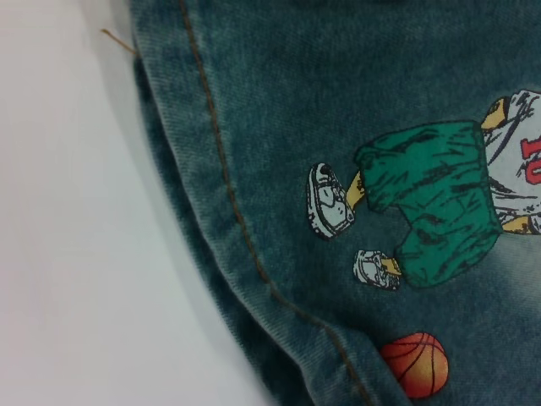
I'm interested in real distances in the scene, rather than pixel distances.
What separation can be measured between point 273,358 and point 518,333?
105mm

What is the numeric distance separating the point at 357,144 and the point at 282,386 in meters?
0.087

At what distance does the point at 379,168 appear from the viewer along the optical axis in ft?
0.614

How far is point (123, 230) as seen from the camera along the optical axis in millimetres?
154

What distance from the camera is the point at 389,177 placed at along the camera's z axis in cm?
18.8

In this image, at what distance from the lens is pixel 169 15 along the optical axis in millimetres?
149

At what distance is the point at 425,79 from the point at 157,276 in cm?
12.0

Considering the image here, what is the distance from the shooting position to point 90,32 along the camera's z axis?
0.151 metres

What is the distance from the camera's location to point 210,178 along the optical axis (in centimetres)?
15.9

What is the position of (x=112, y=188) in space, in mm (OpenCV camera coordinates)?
(-45, -5, 153)

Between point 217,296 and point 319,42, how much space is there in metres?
0.089

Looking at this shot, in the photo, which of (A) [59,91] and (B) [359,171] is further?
(B) [359,171]

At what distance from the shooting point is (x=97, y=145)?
151 mm

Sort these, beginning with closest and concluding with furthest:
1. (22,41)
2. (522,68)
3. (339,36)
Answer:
1. (22,41)
2. (339,36)
3. (522,68)

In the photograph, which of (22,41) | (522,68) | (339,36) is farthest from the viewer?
(522,68)

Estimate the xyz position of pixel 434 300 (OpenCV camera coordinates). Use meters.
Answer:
(0.064, 0.036, 0.194)

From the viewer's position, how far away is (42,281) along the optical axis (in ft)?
0.476

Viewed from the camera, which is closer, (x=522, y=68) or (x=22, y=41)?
(x=22, y=41)

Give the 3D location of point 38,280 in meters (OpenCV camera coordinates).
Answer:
(-0.063, 0.021, 0.145)

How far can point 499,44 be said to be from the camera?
0.202 meters

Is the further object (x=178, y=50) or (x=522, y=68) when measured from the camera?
(x=522, y=68)

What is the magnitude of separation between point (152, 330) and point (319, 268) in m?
0.058
